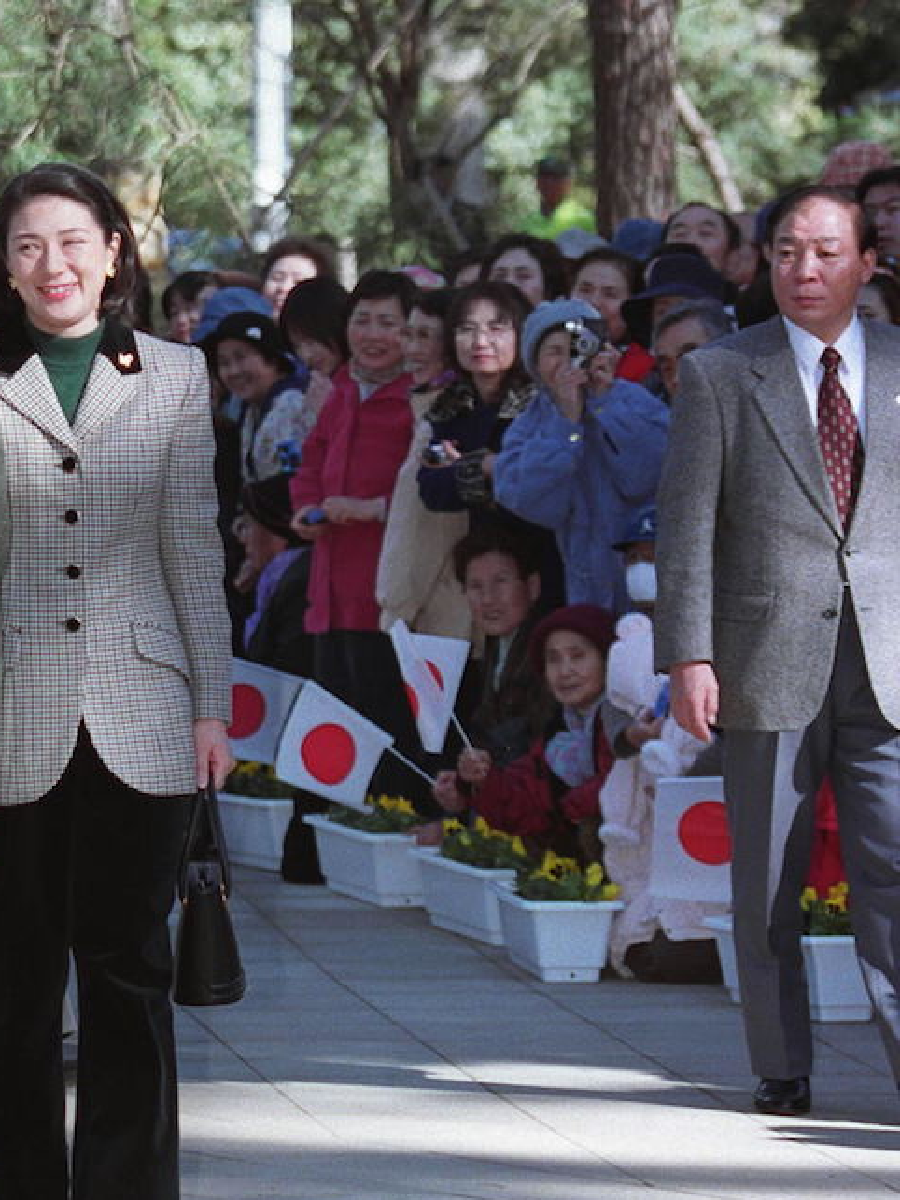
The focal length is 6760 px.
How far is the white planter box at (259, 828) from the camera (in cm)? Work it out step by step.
Opposite edges: (255, 797), (255, 869)
Real span ~ 26.4 cm
Apparent span = 869 - 797 = 72 px
Depth = focal length * real span / apparent span = 6760 * 26.4 / 72 = 2478.7 cm
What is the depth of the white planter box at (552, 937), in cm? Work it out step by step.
Opposite edges: (498, 907), (619, 907)
Real span ~ 34.1 cm
Apparent span = 619 - 498 = 121 px
Depth = focal length * real span / apparent span = 6760 * 34.1 / 121 = 1905.1 cm
